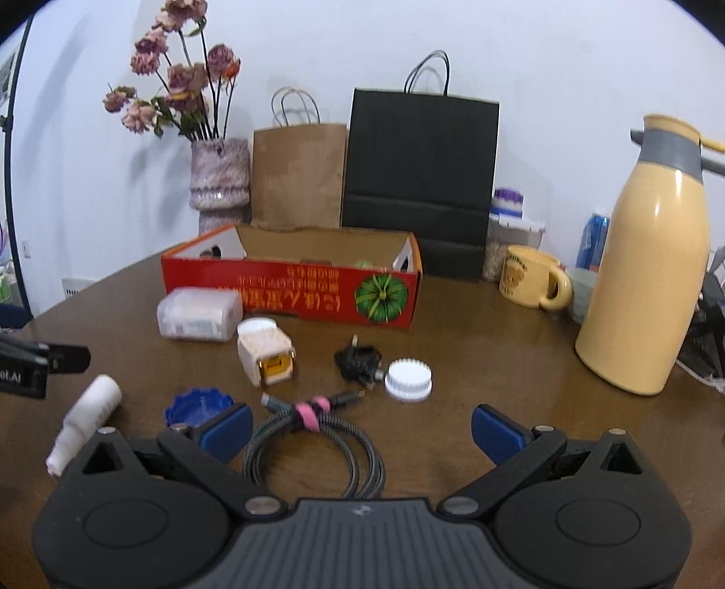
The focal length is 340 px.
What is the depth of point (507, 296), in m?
0.510
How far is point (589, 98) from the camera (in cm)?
46.1
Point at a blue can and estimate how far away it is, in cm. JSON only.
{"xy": [597, 225], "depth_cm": 54.1}
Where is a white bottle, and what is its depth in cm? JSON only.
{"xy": [99, 399], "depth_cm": 19.8}
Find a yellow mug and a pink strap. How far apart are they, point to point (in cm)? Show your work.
Yellow mug: at (532, 275), depth ≈ 47.0 cm
Pink strap: at (306, 410), depth ≈ 22.4 cm
Offset across the image ≈ 33.0 cm
Depth offset = 47.0 - 22.4 = 24.6 cm
Distance = √(offset across the image² + depth offset²) = √(33.0² + 24.6²) = 41.2 cm
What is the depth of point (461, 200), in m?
0.521
